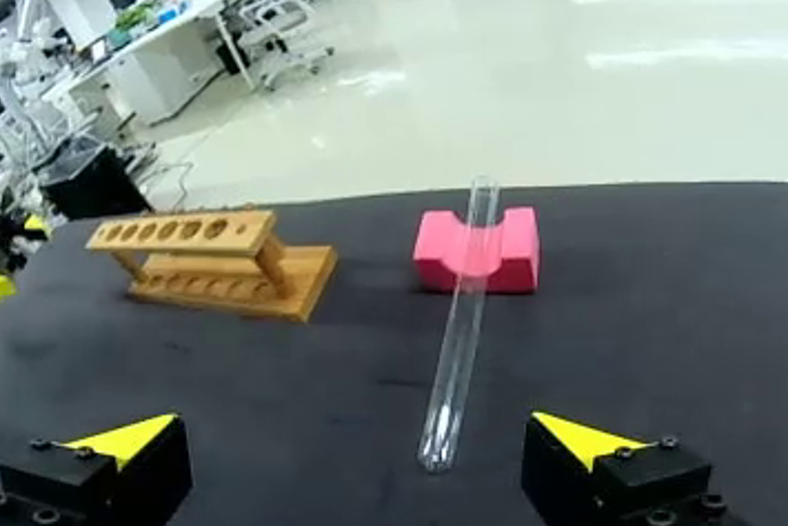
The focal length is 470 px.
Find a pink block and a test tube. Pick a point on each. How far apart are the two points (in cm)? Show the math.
Pink block: at (513, 271), depth ≈ 29.2 cm
Test tube: at (469, 296), depth ≈ 31.0 cm
Offset across the image ≈ 3.1 cm
Depth offset = 31.0 - 29.2 = 1.8 cm
Straight-line distance = sqrt(offset across the image^2 + depth offset^2) = sqrt(3.1^2 + 1.8^2) = 3.6 cm
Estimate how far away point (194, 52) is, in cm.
359.6
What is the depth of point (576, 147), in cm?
162.7
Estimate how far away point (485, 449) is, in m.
0.240
